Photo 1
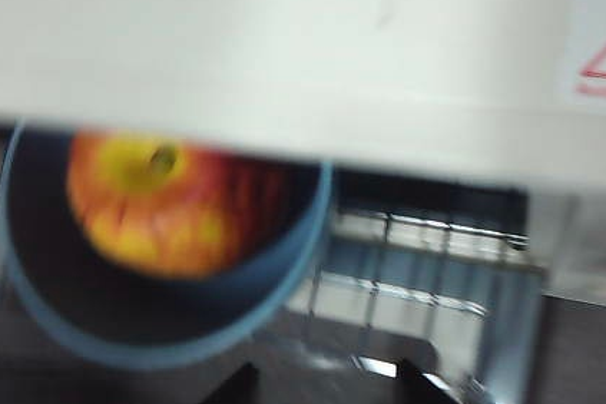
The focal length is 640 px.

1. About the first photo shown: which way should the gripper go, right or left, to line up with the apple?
left
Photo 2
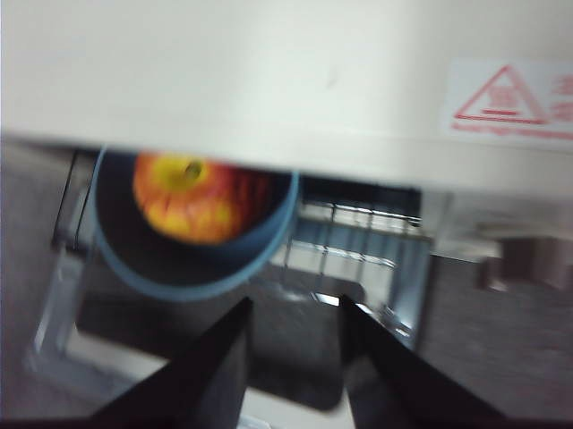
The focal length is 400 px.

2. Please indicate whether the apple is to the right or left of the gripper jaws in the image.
left
